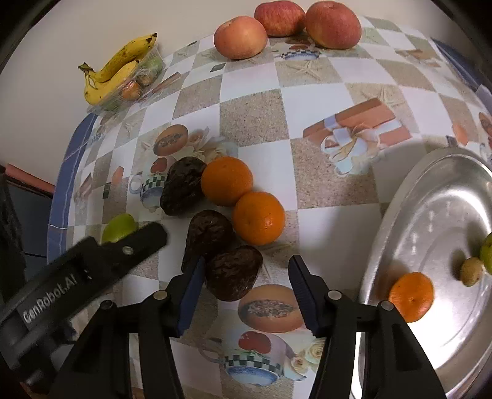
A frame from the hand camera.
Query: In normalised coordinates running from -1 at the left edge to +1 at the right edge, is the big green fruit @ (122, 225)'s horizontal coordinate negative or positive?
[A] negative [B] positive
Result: A
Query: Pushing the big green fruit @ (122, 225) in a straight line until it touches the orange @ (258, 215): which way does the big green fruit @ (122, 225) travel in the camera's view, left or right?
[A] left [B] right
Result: B
